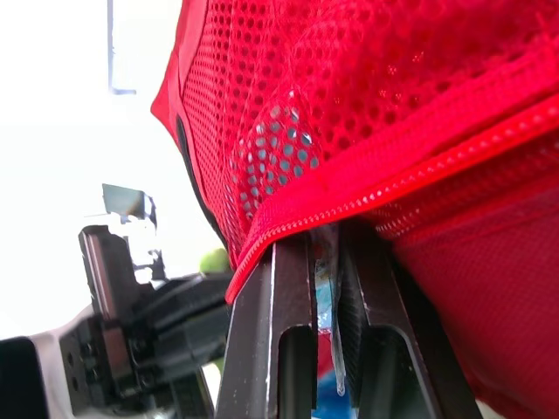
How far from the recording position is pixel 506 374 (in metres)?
0.065

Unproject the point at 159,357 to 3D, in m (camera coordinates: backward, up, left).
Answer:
(-0.135, -0.060, 0.047)

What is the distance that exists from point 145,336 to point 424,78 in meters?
0.134

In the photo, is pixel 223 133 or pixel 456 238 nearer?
pixel 456 238

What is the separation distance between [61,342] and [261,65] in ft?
0.452

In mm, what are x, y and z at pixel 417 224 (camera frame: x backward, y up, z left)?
(-66, -3, -27)

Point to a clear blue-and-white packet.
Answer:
(327, 292)

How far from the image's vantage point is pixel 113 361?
0.134 meters

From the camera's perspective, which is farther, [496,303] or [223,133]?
[223,133]

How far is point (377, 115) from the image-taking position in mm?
74

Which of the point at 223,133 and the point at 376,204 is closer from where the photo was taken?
the point at 376,204

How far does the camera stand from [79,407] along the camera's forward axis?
0.138m

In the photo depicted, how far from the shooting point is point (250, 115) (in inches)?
4.74

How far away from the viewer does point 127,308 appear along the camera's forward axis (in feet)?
0.486

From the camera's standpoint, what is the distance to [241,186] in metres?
0.119

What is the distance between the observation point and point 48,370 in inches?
5.62

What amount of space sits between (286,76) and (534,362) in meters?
0.092

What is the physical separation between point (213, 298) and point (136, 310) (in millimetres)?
45
